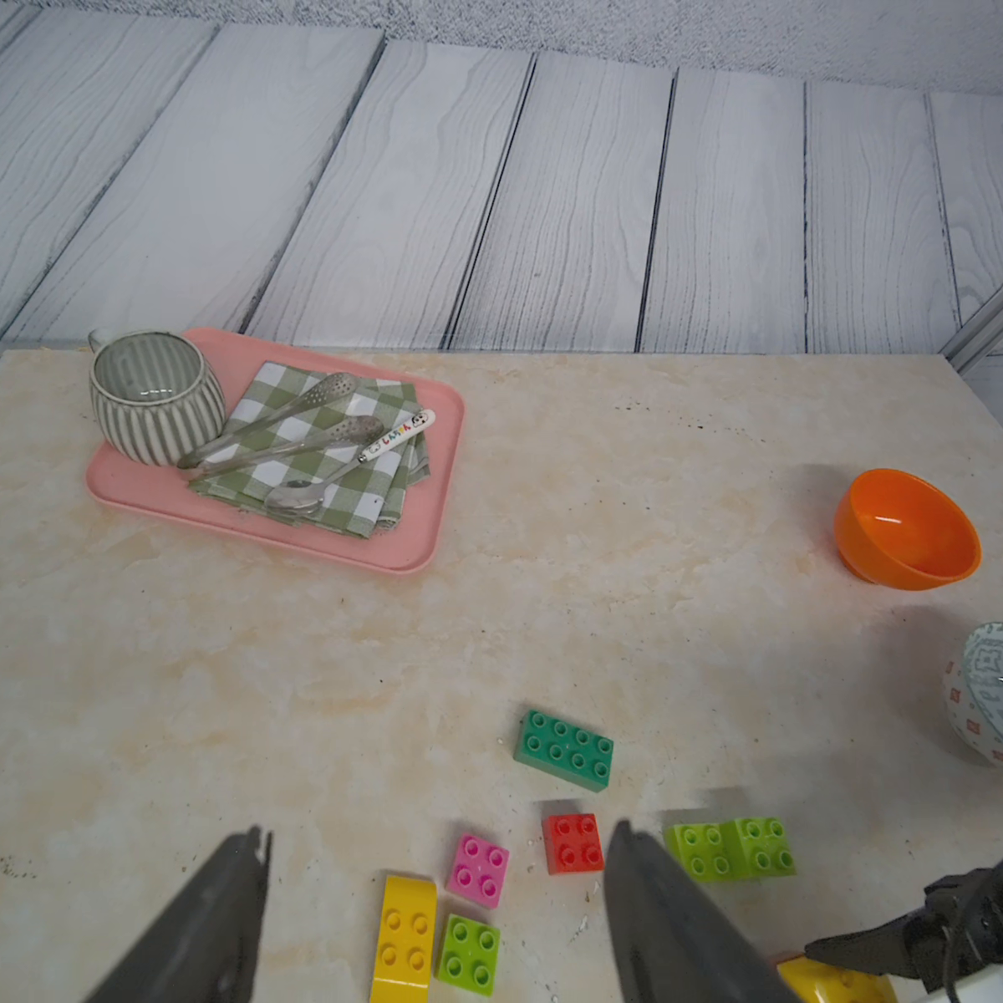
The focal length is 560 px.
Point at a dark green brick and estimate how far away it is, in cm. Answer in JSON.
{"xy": [563, 747], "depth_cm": 38.7}
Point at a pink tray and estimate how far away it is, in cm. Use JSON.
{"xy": [155, 499], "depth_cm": 46.4}
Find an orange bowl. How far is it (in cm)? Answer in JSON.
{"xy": [907, 529], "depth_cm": 50.8}
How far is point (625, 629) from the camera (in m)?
0.46
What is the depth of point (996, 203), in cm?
57.8
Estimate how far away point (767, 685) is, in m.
0.44
